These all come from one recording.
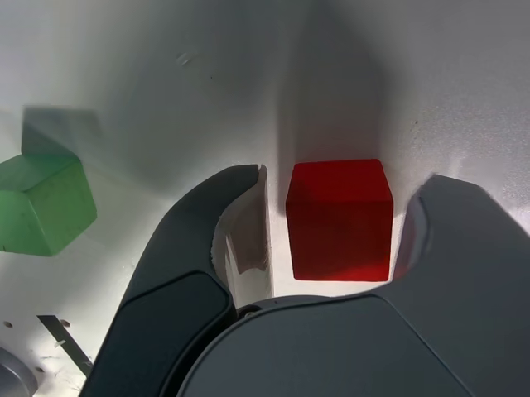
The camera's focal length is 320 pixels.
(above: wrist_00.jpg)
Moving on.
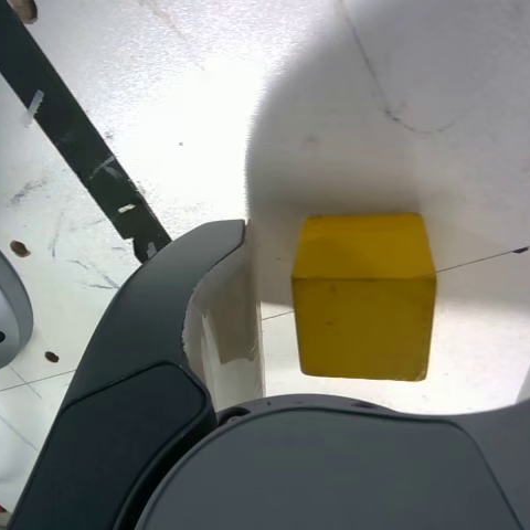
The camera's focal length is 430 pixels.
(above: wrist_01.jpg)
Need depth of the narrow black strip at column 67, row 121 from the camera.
6.1 inches
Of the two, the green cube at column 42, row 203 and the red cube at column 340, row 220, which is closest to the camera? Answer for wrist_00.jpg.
the red cube
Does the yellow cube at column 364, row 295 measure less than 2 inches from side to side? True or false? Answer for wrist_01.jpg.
true
